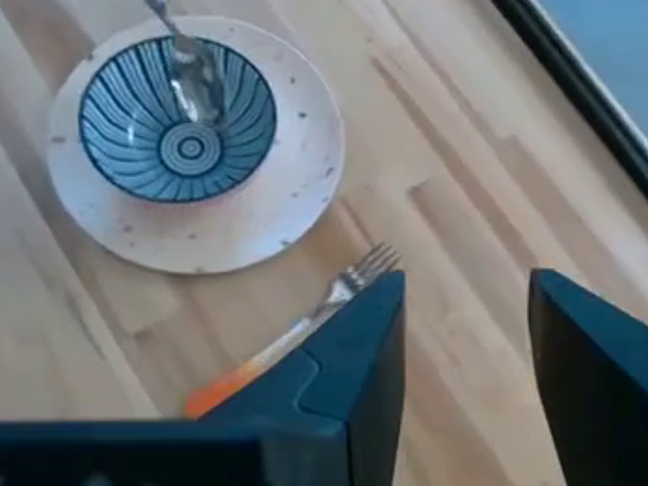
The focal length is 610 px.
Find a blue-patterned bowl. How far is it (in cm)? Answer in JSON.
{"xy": [172, 161], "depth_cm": 42.6}
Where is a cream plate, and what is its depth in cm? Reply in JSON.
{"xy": [213, 235], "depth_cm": 42.4}
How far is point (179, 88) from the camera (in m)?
0.42
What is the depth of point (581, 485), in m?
0.08
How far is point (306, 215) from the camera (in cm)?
44.3
